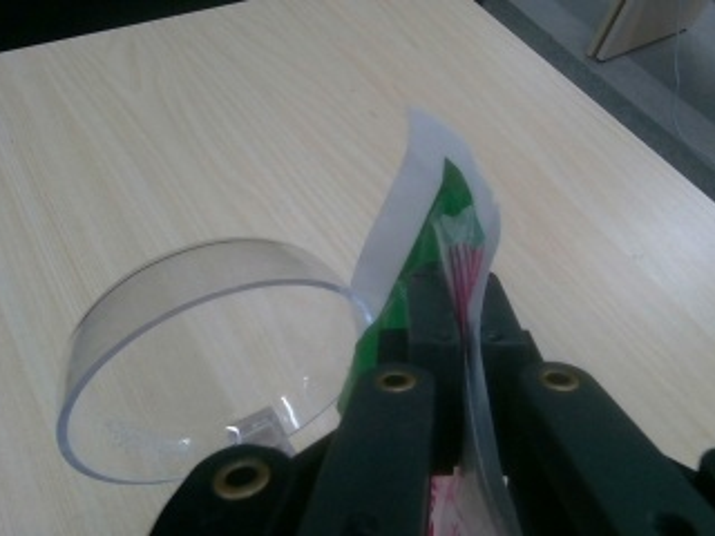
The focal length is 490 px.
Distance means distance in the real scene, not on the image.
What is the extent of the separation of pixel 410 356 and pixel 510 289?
0.855 feet

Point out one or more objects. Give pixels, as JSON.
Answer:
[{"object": "clear round jar", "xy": [197, 358]}]

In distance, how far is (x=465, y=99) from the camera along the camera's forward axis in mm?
419

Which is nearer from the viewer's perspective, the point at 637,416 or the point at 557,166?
the point at 637,416

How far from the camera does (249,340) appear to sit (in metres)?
0.290

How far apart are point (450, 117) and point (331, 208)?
143mm

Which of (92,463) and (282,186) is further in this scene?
(282,186)

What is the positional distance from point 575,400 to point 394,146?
339 millimetres

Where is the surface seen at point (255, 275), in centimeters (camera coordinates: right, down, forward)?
(-2.2, 0.2, 10.7)

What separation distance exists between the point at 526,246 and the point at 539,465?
30.2 centimetres

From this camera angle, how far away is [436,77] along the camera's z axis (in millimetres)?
431

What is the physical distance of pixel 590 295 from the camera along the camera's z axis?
1.064ft

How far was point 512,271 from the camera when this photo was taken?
330 millimetres

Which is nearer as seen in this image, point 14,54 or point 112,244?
point 112,244

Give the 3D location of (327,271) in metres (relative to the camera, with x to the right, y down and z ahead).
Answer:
(-0.007, 0.001, 0.116)

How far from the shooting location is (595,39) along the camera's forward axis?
1479 millimetres

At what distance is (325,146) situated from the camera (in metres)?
0.375

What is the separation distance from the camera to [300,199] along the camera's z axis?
1.137 ft
